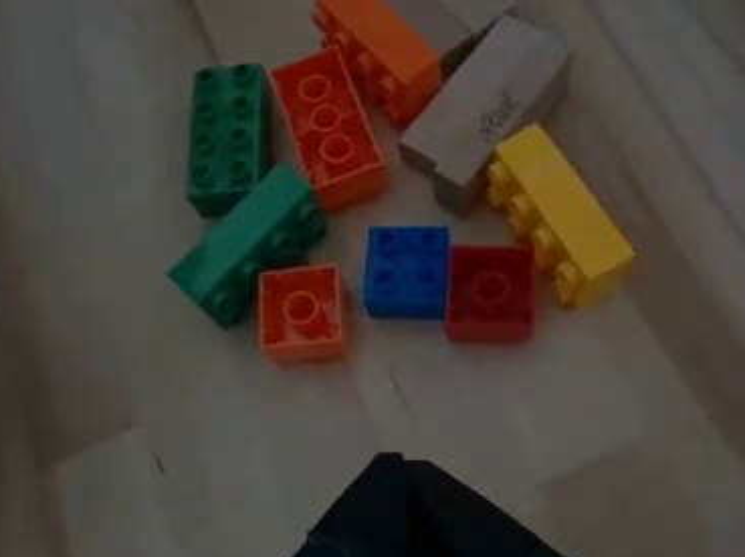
Operator: If a hook dragged the yellow brick seen at (558, 220) horizontally until it reached the nearer side edge of the picture, would it move left or right?
Options: left | right
Robot: right
Operator: If the arm carries something sideways from the yellow brick seen at (558, 220) to the blue brick seen at (406, 269), which direction does it move across the picture, left or right?
Options: right | left
Robot: left
Operator: If the orange brick seen at (303, 291) were shoved straight away from the tan wooden block seen at (505, 89), which way would it slide in the camera's view, left or right?
Options: right | left
Robot: left
